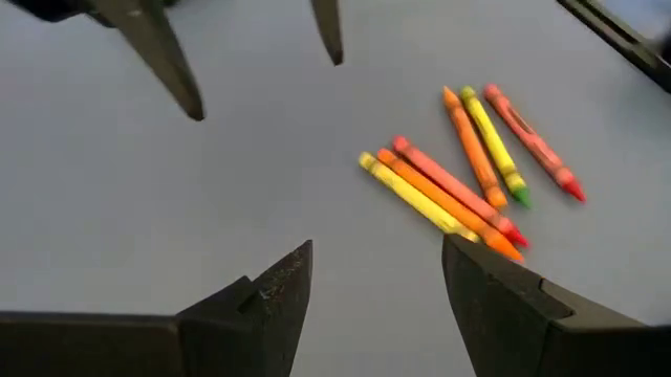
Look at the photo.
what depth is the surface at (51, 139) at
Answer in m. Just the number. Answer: 0.247
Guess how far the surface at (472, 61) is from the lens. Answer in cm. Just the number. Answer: 24.4
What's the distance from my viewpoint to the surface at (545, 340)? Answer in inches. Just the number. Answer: 2.2
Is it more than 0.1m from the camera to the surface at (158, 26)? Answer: yes
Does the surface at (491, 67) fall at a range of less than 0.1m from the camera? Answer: no
